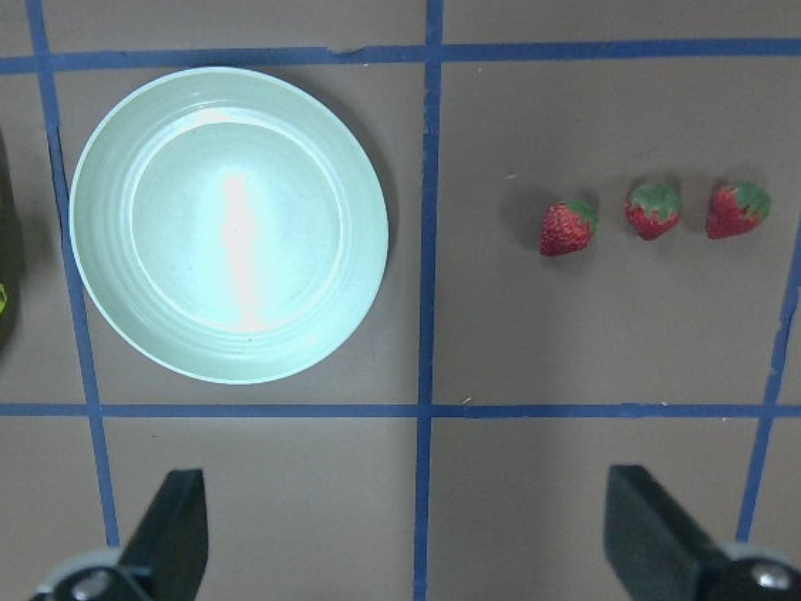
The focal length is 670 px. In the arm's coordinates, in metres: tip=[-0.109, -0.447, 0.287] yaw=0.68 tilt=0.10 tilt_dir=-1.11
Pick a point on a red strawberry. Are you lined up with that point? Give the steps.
Red strawberry: pixel (568, 224)
Going straight down, the gripper lands at: (393, 244)
Offset right in the image ≈ 0.104 m
Offset up in the image ≈ 0.016 m
Image right, in the arm's axes = (cos(yaw), sin(yaw)) = (cos(0.68), sin(0.68)) = (0.778, 0.629)
Image up, in the arm's axes = (-sin(yaw), cos(yaw)) = (-0.629, 0.778)
Move = offset right × image right + offset up × image up = 0.104 × (0.778, 0.629) + 0.016 × (-0.629, 0.778) = (0.071, 0.078) m
Goal = tip + move = (-0.109, -0.447) + (0.071, 0.078) = (-0.038, -0.369) m
Distance to move = √(0.071² + 0.078²) = 0.105 m
Lined up (within 0.02 m)? 0.105 ≥ 0.02, so no
